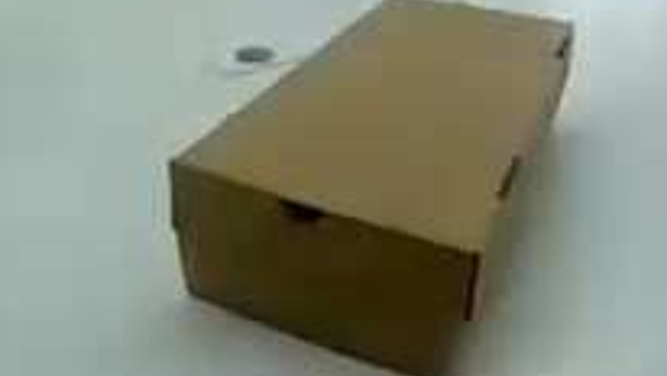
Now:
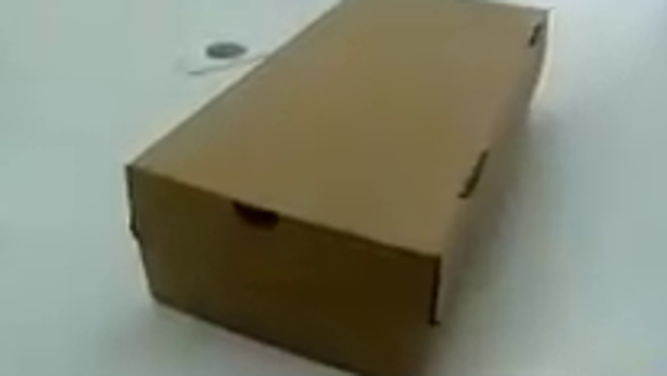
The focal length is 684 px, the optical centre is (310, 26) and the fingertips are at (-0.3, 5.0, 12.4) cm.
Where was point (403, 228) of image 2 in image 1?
[442, 226]
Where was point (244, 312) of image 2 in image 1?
[279, 306]
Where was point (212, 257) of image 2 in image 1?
[251, 252]
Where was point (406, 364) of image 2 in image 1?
[437, 358]
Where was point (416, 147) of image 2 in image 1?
[452, 150]
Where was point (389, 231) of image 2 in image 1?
[429, 229]
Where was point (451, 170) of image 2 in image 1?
[488, 172]
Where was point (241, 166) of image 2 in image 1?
[283, 164]
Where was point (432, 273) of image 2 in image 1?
[470, 270]
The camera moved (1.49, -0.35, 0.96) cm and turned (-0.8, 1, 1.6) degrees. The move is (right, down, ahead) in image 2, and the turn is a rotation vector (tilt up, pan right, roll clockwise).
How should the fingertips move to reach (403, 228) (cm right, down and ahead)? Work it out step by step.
In image 1: (442, 226)
Lens distortion: too large to triangulate
Depth ≈ 26.9 cm
Right of the camera ≈ 3.8 cm
Down from the camera ≈ 8.2 cm
Offset = (right, down, depth) - fingertips = (3.8, 8.2, 26.9) - (-0.3, 5.0, 12.4) = (4.1, 3.2, 14.5) cm
Between the fingers? no
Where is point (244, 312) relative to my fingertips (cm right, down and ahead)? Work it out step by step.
In image 1: (279, 306)
Lens distortion: too large to triangulate
Depth ≈ 31.8 cm
Right of the camera ≈ -3.3 cm
Down from the camera ≈ 14.2 cm
Offset = (right, down, depth) - fingertips = (-3.3, 14.2, 31.8) - (-0.3, 5.0, 12.4) = (-3.0, 9.2, 19.4) cm
Between the fingers? no
